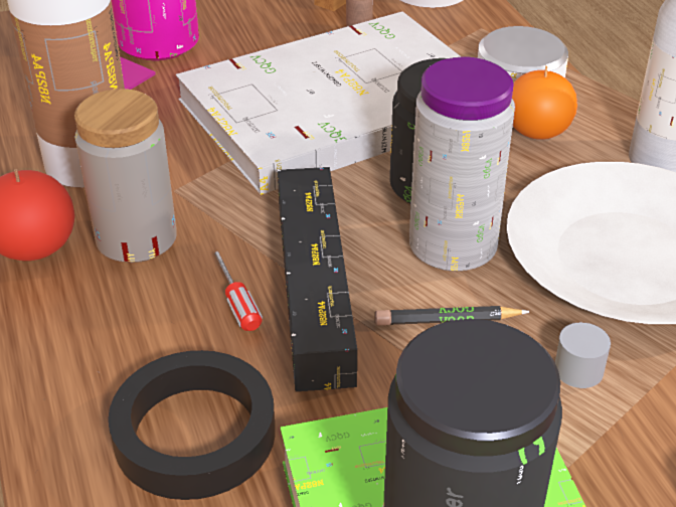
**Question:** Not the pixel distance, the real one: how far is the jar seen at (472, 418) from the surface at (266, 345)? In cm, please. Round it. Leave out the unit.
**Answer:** 31

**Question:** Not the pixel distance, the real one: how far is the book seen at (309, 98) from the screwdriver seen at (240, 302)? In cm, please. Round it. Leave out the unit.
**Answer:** 26

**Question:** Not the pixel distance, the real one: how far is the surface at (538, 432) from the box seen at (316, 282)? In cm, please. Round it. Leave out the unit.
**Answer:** 31

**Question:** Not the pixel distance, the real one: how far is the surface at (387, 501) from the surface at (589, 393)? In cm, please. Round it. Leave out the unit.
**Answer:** 24

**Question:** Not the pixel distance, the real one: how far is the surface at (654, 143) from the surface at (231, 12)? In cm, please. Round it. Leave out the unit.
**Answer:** 47

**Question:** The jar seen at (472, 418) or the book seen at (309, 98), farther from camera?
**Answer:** book

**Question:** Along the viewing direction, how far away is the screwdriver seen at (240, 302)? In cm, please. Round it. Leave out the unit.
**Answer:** 77

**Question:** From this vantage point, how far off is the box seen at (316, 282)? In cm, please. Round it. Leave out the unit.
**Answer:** 75

